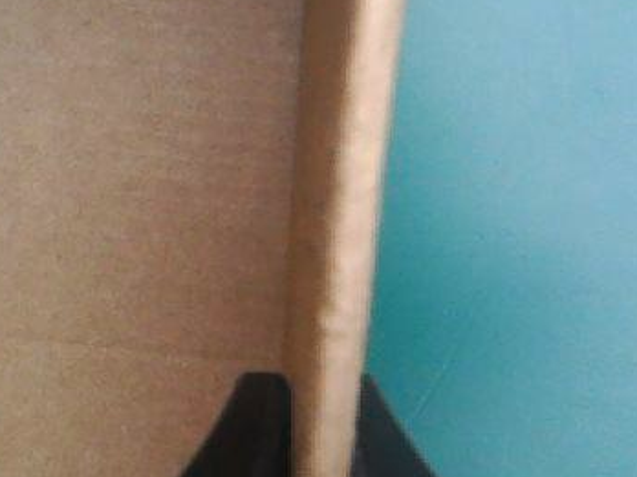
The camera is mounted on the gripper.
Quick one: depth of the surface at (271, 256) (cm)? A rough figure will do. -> 17
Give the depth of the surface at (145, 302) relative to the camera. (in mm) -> 174
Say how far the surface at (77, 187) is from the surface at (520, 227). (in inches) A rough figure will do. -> 3
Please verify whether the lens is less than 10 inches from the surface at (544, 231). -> Yes
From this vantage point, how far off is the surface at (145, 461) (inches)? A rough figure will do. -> 7
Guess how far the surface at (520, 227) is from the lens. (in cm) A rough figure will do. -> 18
